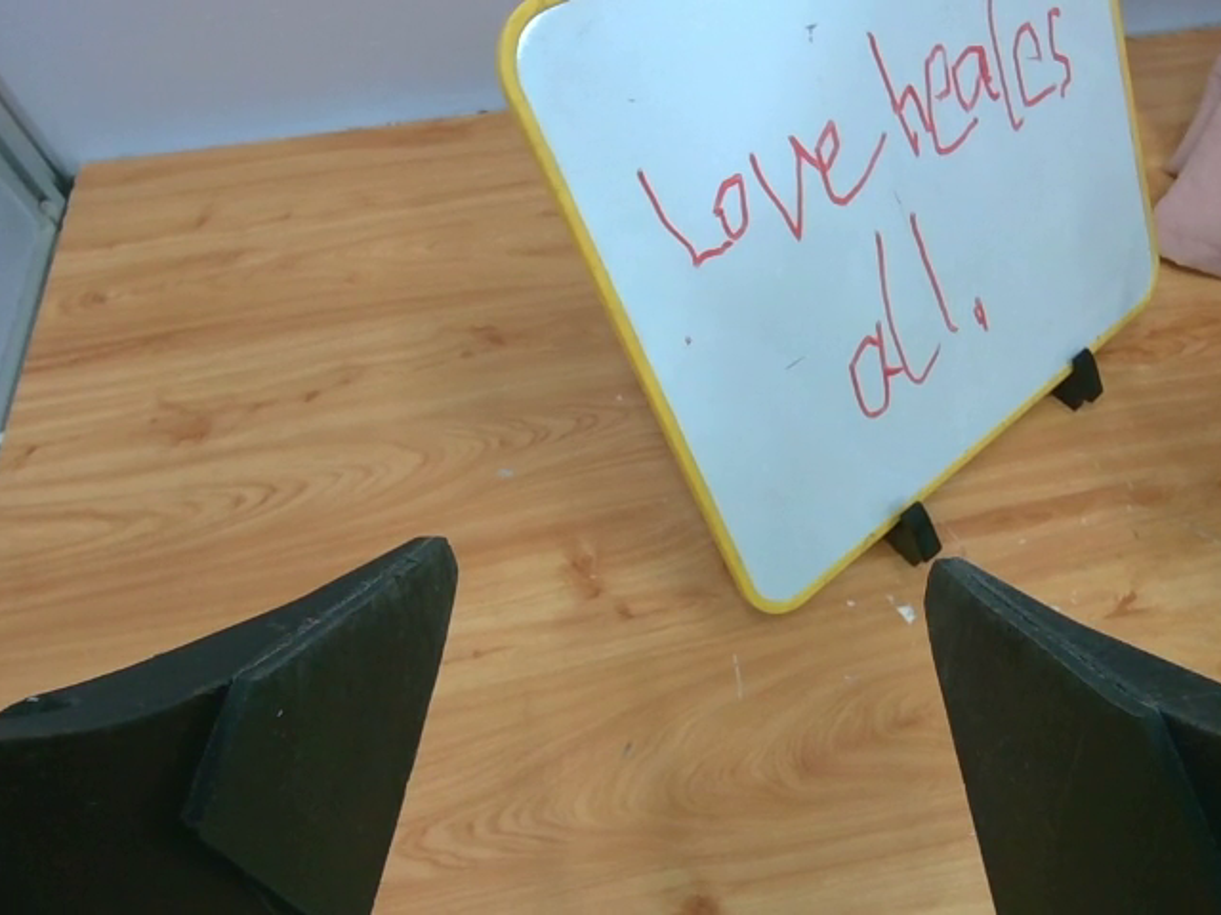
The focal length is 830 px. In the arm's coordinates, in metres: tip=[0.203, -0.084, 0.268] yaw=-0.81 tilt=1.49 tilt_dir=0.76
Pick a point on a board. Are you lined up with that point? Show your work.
Board: pixel (842, 170)
Going straight down, the gripper lands at: (690, 851)
Error right in the image ≈ 0.063 m
Error up in the image ≈ 0.247 m
Image right, in the arm's axes = (cos(yaw), sin(yaw)) = (cos(-0.81), sin(-0.81)) = (0.689, -0.724)
Image up, in the arm's axes = (-sin(yaw), cos(yaw)) = (0.724, 0.689)
Move = error right × image right + error up × image up = 0.063 × (0.689, -0.724) + 0.247 × (0.724, 0.689) = (0.222, 0.125) m
Target = tip + move = (0.203, -0.084) + (0.222, 0.125) = (0.425, 0.041) m
Distance to move = √(0.222² + 0.125²) = 0.255 m
Lined up (within 0.02 m)? 0.255 ≥ 0.02, so no
